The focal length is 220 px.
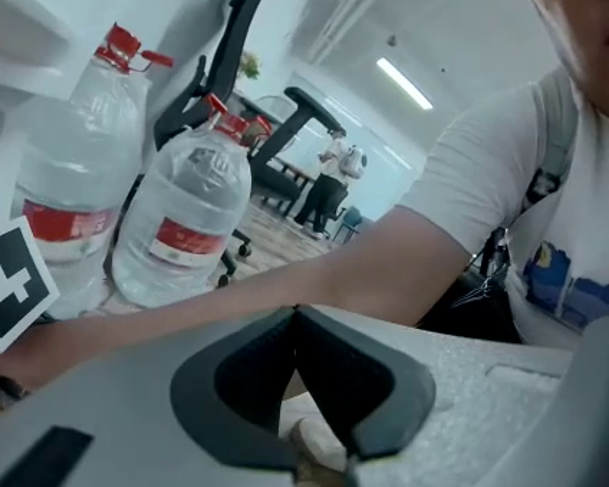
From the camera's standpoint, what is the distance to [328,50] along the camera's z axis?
2.537m

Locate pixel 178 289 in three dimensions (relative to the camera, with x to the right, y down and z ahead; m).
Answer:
(-0.301, 0.122, 0.494)

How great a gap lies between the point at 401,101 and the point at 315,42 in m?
1.912

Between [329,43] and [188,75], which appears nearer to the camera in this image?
[188,75]

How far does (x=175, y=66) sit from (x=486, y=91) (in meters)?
4.351

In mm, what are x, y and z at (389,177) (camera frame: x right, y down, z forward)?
(1665, -1224, 3900)

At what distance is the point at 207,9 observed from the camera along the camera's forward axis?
18.92 inches

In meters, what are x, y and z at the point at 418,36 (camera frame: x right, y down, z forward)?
(1.715, -2.850, 2.017)

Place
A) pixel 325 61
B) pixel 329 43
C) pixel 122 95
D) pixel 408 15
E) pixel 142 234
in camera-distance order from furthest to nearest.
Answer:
pixel 325 61 > pixel 329 43 > pixel 408 15 > pixel 142 234 > pixel 122 95

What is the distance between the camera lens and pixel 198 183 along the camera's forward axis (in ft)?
1.318

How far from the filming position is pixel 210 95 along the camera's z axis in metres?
0.425

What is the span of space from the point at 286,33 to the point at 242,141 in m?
2.572

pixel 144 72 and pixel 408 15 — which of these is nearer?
pixel 144 72

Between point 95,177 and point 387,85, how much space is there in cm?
425.7

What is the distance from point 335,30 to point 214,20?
8.546 ft

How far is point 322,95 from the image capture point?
321.5 centimetres

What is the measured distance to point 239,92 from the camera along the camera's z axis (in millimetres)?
966

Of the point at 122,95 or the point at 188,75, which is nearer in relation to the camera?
the point at 122,95

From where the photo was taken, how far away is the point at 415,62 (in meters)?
2.471

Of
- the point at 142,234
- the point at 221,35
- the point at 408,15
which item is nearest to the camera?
the point at 142,234

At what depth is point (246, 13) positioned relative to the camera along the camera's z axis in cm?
41.4

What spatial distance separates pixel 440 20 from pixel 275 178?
3.361 metres

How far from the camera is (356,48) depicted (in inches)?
98.55
